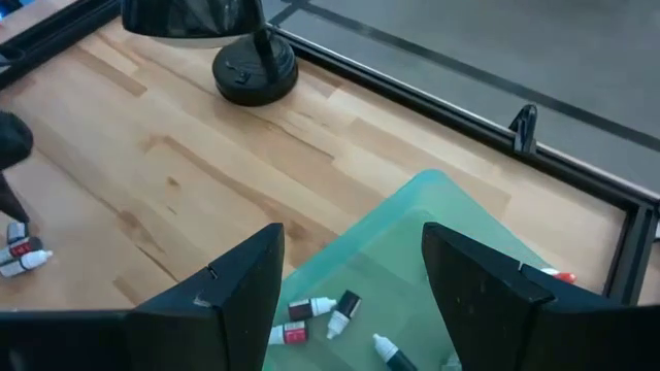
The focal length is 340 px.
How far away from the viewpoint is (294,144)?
459 mm

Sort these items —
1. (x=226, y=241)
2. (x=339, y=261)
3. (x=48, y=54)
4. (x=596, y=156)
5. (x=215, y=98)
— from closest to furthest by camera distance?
(x=339, y=261) < (x=226, y=241) < (x=215, y=98) < (x=48, y=54) < (x=596, y=156)

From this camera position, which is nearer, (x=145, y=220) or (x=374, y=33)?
(x=145, y=220)

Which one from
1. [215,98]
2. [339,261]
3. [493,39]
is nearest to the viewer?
[339,261]

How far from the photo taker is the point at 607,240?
1.224 feet

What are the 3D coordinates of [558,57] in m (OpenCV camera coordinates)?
(1.250, -0.686, 1.805)

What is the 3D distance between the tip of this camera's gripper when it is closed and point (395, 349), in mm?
255

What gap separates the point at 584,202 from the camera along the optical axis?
0.397 meters

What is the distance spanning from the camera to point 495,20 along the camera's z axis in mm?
1981

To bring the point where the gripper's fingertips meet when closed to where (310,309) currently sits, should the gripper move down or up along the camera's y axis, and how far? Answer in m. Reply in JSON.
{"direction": "down", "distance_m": 0.109}

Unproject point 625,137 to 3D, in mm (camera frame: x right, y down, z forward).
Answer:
(1364, -210, 1525)

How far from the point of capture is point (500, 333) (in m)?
0.071

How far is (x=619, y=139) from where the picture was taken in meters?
1.524

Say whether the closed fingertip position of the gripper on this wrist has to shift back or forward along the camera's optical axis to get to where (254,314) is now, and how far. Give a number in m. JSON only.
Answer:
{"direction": "back", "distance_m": 0.036}

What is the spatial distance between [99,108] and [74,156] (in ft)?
0.288

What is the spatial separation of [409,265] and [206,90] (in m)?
0.393

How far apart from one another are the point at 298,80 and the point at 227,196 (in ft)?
0.708

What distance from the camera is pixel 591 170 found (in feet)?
1.321

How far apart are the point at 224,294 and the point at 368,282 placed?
317 millimetres

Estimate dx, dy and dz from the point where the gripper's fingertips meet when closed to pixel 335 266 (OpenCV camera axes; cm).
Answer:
(-0.3, 7.1, 25.4)

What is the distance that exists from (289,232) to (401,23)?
6.445 feet

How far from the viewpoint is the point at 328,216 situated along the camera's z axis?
1.322ft

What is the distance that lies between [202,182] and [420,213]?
276 millimetres

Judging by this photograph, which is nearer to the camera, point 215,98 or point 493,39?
point 215,98

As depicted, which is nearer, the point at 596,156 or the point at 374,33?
the point at 596,156

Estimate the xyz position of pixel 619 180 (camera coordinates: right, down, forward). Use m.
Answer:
(0.349, -0.003, 0.398)

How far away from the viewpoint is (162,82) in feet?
1.738
